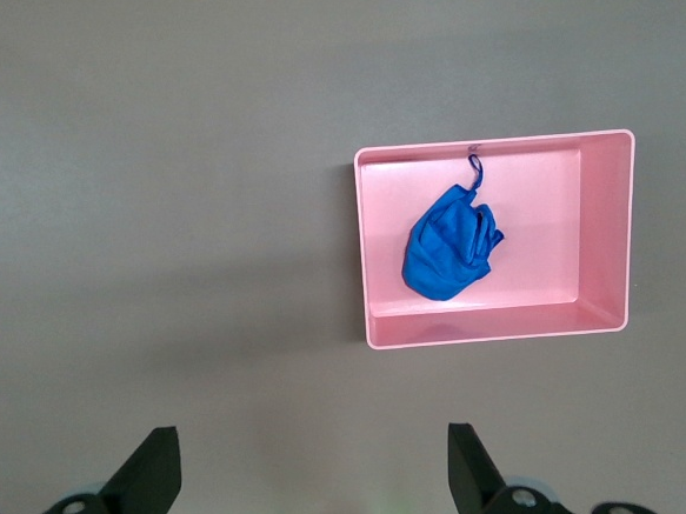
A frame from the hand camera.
How far away does the blue trash wad sit from the point where this was shot (cm)?
Roughly 60.7 centimetres.

Would you say the spot at (517, 192) lies more than 20 centimetres from where the camera is? True or false?
True

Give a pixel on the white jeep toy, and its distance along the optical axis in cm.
This photo doesn't show any white jeep toy.

